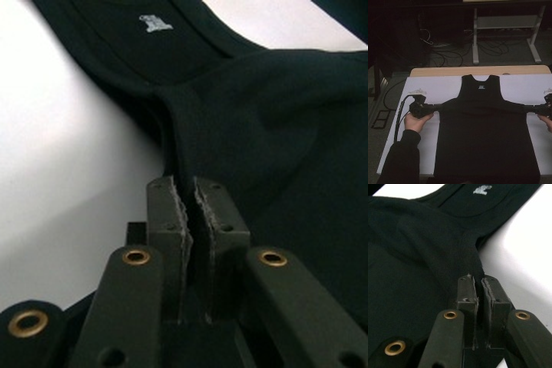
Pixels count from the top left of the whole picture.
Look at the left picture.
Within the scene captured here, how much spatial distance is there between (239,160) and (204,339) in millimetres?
112

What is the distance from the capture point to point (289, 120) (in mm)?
271

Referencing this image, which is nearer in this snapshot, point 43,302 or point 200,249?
point 43,302

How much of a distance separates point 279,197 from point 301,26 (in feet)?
1.103

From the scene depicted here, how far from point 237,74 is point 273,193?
0.089 m

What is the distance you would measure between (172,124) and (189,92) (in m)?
0.044

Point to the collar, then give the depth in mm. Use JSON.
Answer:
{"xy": [156, 23], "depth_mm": 308}

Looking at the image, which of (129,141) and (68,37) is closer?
(129,141)

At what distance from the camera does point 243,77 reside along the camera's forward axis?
24.2 centimetres

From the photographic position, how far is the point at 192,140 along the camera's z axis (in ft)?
0.590

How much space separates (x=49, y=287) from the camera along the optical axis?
0.137 m

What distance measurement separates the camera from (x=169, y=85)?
263 mm

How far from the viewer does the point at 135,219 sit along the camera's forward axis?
0.578 ft

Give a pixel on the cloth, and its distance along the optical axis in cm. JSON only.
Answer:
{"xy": [258, 108], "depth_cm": 24.8}

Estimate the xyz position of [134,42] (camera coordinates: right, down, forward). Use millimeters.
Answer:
(-42, -119, 275)

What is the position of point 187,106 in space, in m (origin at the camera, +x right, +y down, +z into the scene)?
(0.002, -0.046, 0.197)

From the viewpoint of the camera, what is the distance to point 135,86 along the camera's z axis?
222mm

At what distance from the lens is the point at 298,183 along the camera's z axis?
0.859 feet

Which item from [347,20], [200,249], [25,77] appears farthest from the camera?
[347,20]
